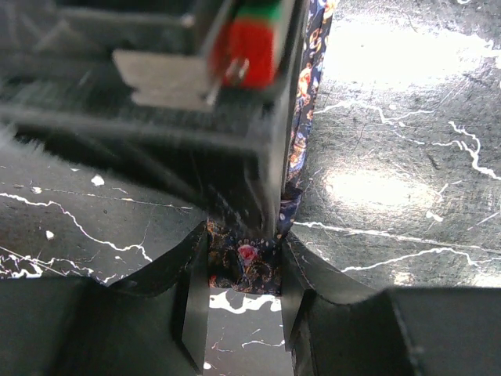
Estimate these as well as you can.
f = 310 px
> What's the fingertip-to-target distance if the target is the patterned fabric at pixel <244, 265>?
(A) 0.9 in
(B) 1.7 in
A
